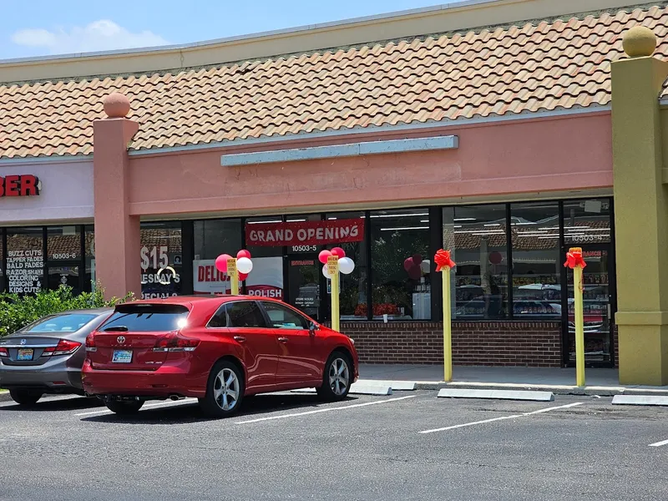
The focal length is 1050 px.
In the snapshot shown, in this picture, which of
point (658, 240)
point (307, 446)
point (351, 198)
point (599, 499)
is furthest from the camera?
point (351, 198)

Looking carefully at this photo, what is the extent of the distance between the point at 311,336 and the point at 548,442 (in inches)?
181

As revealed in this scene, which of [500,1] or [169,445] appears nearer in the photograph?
[169,445]

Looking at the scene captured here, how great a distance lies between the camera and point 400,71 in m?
20.7

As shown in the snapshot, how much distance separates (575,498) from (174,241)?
16276 mm

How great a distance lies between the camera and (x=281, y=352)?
45.5 ft

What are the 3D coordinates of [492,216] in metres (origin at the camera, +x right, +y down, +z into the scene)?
(3.01, -0.64, 20.05)

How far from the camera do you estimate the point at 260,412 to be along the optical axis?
13516 millimetres

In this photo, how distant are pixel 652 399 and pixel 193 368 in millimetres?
6519

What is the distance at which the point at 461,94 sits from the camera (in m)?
18.9

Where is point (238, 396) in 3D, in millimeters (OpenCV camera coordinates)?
(-1195, 1822, 13188)

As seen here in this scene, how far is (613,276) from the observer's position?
19.2 metres

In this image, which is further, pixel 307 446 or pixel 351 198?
pixel 351 198

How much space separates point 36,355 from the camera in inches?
565

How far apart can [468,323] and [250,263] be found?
4.76 metres

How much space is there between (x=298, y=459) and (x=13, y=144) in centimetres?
1487

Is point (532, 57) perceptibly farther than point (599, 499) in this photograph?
Yes

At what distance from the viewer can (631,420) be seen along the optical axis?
1264 centimetres

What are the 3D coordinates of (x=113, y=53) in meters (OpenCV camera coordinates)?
(-5.08, -4.56, 24.34)

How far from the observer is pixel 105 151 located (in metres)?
21.0

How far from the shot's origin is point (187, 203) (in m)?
20.6

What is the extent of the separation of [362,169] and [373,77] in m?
2.70

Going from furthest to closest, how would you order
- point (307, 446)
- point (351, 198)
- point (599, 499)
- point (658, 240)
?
point (351, 198)
point (658, 240)
point (307, 446)
point (599, 499)
